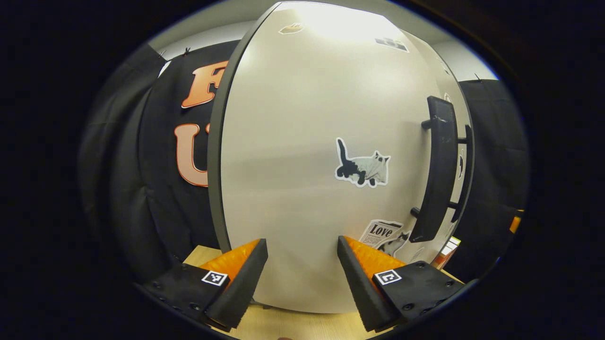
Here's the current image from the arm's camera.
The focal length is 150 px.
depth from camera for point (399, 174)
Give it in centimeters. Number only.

15.1

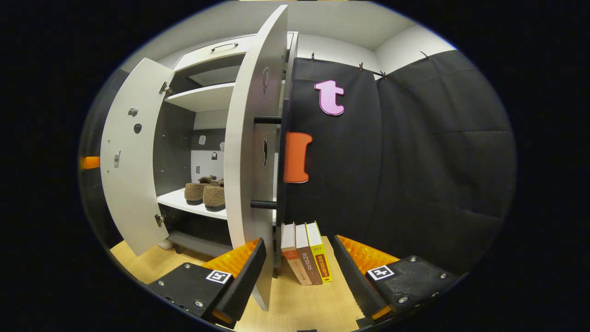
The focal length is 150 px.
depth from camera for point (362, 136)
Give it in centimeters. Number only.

85.8

